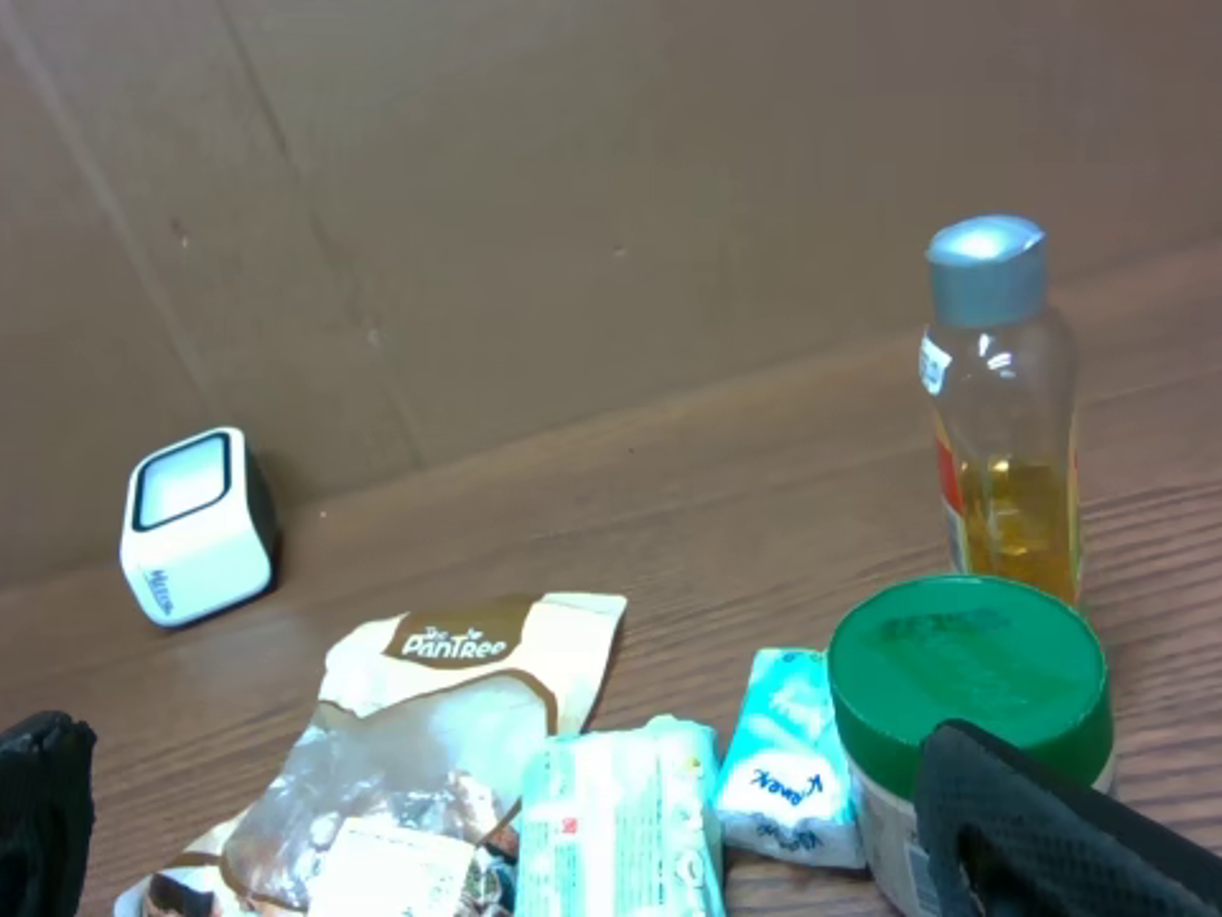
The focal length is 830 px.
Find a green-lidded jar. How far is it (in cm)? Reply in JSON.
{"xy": [963, 648], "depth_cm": 21.4}
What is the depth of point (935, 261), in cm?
25.0
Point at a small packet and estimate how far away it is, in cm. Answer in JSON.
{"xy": [787, 780], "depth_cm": 26.3}
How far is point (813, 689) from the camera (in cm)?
28.9
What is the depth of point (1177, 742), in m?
0.258
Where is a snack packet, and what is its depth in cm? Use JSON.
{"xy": [459, 683], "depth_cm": 37.3}
